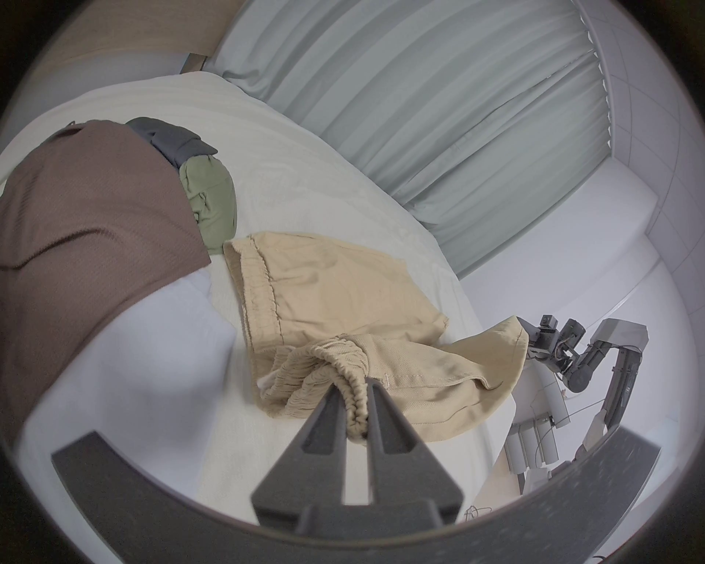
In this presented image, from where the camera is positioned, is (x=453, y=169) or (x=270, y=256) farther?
(x=453, y=169)

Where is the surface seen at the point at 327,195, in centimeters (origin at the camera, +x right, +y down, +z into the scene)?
(-6.4, -22.9, 46.8)

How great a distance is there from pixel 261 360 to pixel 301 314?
58 mm

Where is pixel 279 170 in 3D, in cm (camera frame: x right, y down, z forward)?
(-16.1, -25.1, 36.9)

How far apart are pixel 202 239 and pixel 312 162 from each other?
524mm

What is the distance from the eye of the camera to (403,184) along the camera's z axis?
1194 mm

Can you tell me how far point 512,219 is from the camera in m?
1.460

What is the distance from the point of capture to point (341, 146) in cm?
95.8

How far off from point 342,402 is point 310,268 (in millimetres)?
178

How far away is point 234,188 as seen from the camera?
23.0cm

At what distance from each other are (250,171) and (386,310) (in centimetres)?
35.7

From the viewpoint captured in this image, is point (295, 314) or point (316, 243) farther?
point (316, 243)

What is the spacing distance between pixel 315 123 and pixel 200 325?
45.25 inches

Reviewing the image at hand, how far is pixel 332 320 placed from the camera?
218 mm

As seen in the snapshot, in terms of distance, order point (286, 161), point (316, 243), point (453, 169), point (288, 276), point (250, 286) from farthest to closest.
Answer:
point (453, 169) → point (286, 161) → point (316, 243) → point (288, 276) → point (250, 286)

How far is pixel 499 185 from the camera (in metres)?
1.186

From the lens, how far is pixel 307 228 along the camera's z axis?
1.051 feet

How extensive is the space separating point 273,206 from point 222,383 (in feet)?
0.867

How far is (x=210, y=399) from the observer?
0.105 metres

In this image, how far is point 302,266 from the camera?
22.8 centimetres

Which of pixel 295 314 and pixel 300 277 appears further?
pixel 300 277

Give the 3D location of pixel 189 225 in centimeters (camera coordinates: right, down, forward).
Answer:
(-15.4, -5.5, 14.2)

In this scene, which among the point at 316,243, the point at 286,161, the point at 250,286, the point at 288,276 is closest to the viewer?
the point at 250,286
